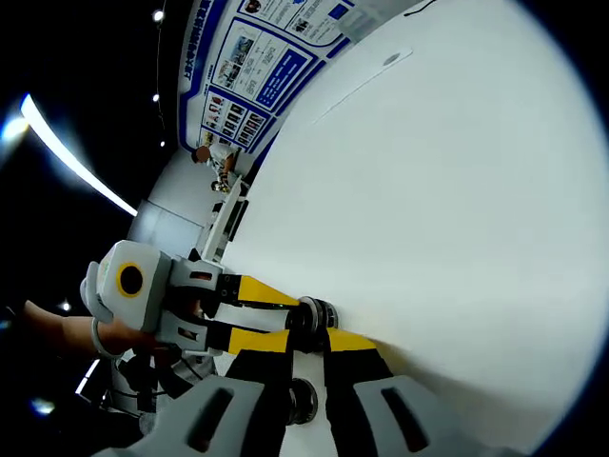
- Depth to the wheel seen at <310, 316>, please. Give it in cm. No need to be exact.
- ~13 centimeters
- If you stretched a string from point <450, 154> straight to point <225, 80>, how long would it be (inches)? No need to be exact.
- ~114 inches
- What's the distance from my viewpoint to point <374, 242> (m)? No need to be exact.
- ~0.14 meters
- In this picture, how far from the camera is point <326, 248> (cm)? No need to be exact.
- ~18 centimeters
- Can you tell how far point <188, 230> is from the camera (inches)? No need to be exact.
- ~150 inches
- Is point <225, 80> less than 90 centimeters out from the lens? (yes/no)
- No
